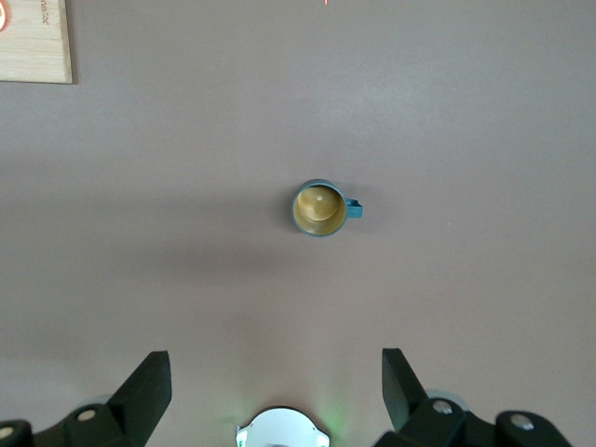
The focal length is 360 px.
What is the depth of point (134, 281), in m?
0.675
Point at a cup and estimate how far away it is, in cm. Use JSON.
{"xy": [321, 209], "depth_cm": 62.2}
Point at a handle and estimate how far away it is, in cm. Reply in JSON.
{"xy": [355, 209], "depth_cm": 58.6}
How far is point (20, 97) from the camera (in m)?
0.608
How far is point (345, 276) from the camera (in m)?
0.652
